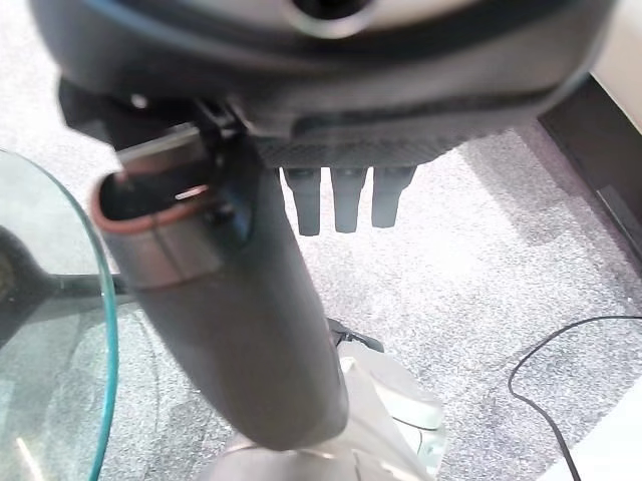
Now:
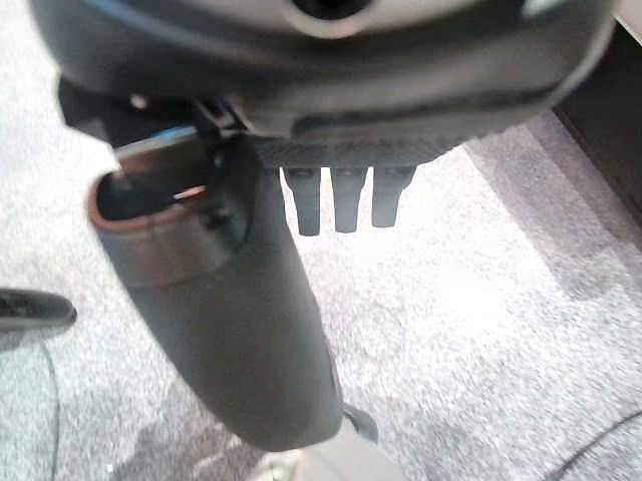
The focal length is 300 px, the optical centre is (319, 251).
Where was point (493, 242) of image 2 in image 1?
[467, 205]
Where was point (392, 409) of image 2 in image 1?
[393, 335]
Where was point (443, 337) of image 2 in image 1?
[430, 282]
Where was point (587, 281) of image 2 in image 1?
[541, 230]
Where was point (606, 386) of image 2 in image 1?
[553, 307]
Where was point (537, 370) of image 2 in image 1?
[500, 299]
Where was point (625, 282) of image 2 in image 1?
[573, 228]
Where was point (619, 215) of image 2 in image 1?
[570, 175]
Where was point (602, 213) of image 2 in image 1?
[556, 174]
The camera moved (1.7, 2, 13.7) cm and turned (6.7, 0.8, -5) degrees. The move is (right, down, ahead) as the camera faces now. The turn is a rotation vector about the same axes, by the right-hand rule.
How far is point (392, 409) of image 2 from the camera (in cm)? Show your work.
In image 1: (393, 335)
Lens distortion: small
Without the rotation = (393, 335) rotated by (-6.7, -0.8, 5) degrees = (382, 380)
Parallax in y = 380 - 409 = -29 px
Pixels from centre = 380 - 251 = 129 px
Depth = (focal length * move down - pixels from centre * move ahead) / parallax = (300 * 2 - 129 * 13.7) / (-29) = (600 - 1767.3) / (-29) = -1167.3 / (-29) = 40.3 cm
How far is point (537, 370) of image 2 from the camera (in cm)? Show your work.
In image 1: (500, 299)
Lens distortion: small
Without the rotation = (500, 299) rotated by (-6.7, -0.8, 5) degrees = (493, 351)
Parallax in x = 493 - 537 = -44 px
Pixels from centre = 493 - 319 = 174 px
Depth = (focal length * move right - pixels from centre * move ahead) / parallax = (300 * 1.7 - 174 * 13.7) / (-44) = (510 - 2383.8) / (-44) = -1873.8 / (-44) = 42.6 cm
